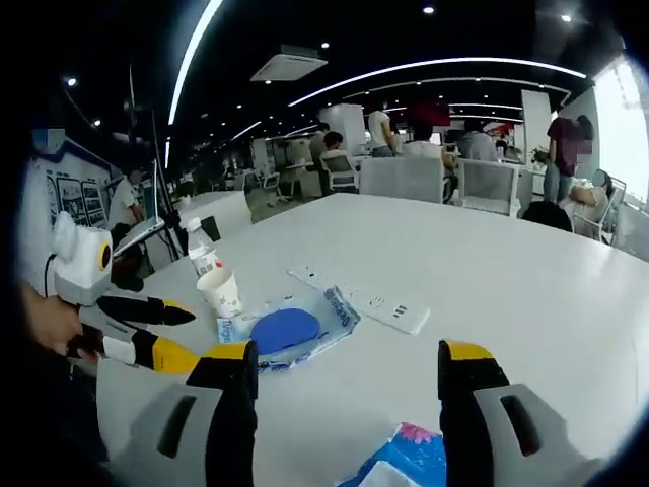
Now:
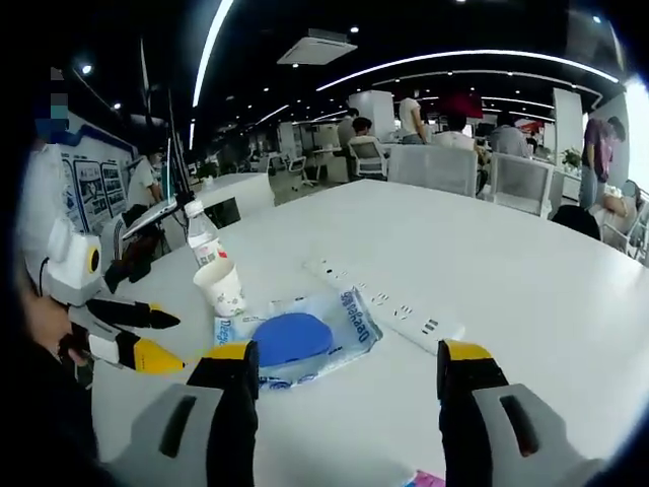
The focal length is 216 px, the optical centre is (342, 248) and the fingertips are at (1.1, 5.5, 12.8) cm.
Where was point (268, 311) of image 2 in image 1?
[263, 310]
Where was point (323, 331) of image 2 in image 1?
[312, 321]
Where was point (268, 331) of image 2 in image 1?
[265, 325]
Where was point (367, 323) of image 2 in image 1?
[347, 310]
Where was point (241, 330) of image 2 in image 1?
[242, 327]
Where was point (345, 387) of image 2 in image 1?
[334, 362]
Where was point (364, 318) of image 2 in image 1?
[345, 307]
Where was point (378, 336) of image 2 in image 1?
[356, 320]
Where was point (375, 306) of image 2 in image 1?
[353, 299]
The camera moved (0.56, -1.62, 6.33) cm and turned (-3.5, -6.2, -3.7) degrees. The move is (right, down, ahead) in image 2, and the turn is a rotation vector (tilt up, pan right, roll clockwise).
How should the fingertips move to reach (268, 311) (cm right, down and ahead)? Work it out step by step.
In image 1: (263, 310)
Lens distortion: small
With the camera's turn undone = (263, 310) rotated by (3.5, 6.2, 3.7) degrees = (286, 290)
Parallax in y = 290 - 311 = -21 px
Pixels from centre = 290 - 248 = 42 px
Depth = (focal length · move down - pixels from centre · move ahead) / parallax = (216 · (-1.62) - 42 · 6.33) / (-21) = (-349.92 - 265.86) / (-21) = -615.78 / (-21) = 29.3 cm
Right of the camera ≈ -10.9 cm
Down from the camera ≈ 9.2 cm
Offset = (right, down, depth) - fingertips = (-10.9, 9.2, 29.3) - (1.1, 5.5, 12.8) = (-12.0, 3.7, 16.5) cm
If I closed now, would that point be between the fingertips? no
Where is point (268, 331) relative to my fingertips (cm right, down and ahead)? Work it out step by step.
In image 1: (265, 325)
Lens distortion: small
With the camera's turn undone = (265, 325) rotated by (3.5, 6.2, 3.7) degrees = (288, 304)
Parallax in y = 304 - 331 = -27 px
Pixels from centre = 304 - 248 = 56 px
Depth = (focal length · move down - pixels from centre · move ahead) / parallax = (216 · (-1.62) - 56 · 6.33) / (-27) = (-349.92 - 354.48) / (-27) = -704.4 / (-27) = 26.1 cm
Right of the camera ≈ -9.9 cm
Down from the camera ≈ 11.0 cm
Offset = (right, down, depth) - fingertips = (-9.9, 11.0, 26.1) - (1.1, 5.5, 12.8) = (-11.0, 5.5, 13.3) cm
If I closed now, would that point be between the fingertips? no
